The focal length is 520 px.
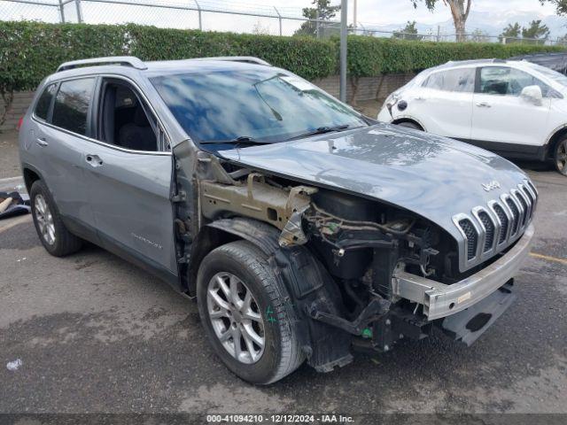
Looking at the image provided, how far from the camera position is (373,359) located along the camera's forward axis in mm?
3201

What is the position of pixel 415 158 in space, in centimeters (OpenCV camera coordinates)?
(78, -32, 305)

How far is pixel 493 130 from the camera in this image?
824 centimetres

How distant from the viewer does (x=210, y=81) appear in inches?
150

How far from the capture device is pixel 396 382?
297 centimetres

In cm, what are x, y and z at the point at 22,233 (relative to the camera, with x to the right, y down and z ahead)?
(-308, 25, 610)

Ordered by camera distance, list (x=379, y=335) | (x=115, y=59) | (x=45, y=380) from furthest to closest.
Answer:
(x=115, y=59)
(x=45, y=380)
(x=379, y=335)

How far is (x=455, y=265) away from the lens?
99.9 inches

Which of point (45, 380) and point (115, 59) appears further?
point (115, 59)

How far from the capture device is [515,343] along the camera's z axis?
336 cm

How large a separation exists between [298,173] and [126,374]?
1639 mm

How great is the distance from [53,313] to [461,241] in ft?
10.3

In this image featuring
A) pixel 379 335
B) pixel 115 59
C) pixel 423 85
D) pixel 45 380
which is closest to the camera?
pixel 379 335

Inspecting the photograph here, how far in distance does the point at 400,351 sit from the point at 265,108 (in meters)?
1.92

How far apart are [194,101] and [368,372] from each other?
2.11 meters

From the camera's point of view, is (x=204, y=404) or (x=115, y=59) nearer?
(x=204, y=404)

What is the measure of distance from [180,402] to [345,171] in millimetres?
1570

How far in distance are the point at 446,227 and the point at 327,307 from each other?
0.73 metres

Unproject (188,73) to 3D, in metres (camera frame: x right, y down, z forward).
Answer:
(-0.70, -1.03, 3.82)

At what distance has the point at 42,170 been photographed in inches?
191

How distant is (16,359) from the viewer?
133 inches

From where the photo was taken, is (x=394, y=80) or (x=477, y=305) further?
(x=394, y=80)

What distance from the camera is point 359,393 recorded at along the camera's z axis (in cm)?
288
